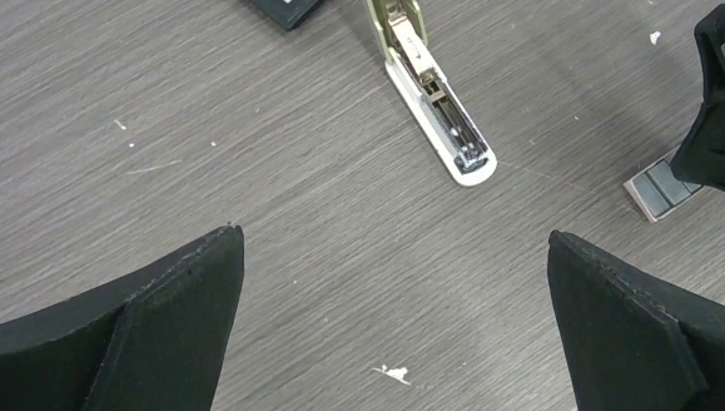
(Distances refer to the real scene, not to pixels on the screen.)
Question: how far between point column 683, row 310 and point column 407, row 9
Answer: Roughly 26.6 centimetres.

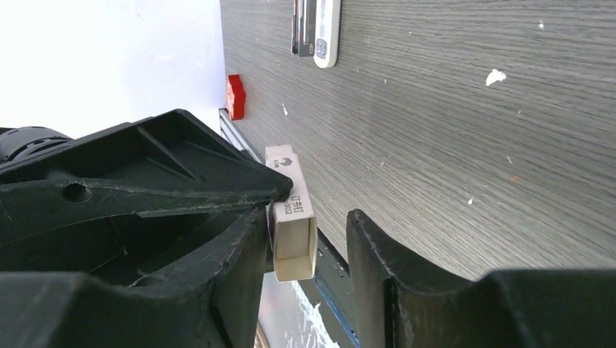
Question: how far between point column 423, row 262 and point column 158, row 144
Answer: Roughly 12.7 centimetres.

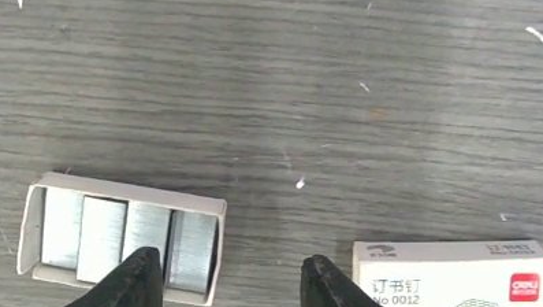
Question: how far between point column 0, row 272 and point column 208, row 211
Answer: Roughly 7.3 centimetres.

